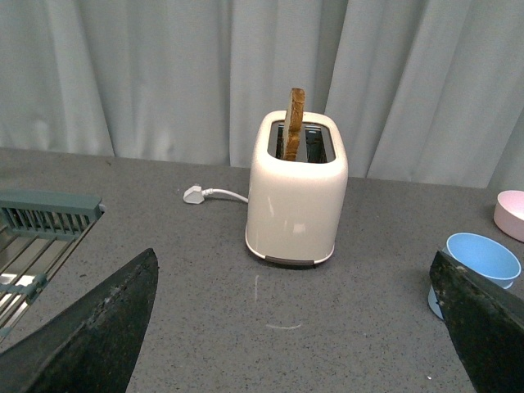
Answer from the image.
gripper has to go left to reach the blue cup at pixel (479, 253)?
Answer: no
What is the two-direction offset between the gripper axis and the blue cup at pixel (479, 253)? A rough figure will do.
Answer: right 27 centimetres, down 20 centimetres
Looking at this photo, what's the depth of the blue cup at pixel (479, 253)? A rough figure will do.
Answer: 42 centimetres
